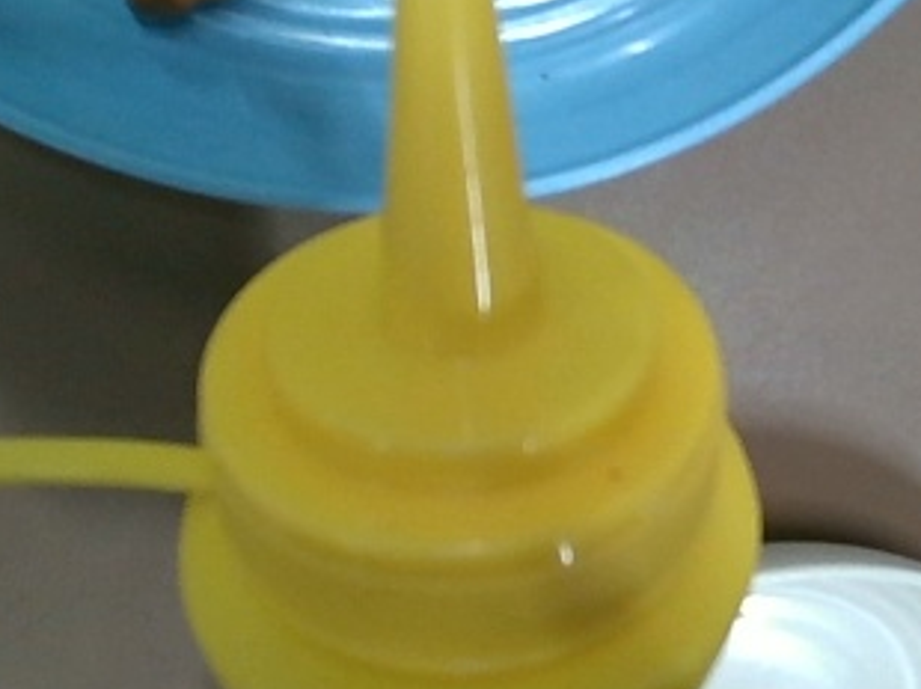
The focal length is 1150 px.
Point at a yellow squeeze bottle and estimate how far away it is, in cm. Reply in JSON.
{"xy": [470, 544], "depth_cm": 10.0}
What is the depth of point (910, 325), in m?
0.243
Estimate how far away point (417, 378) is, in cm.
10.4
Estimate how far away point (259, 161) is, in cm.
15.9
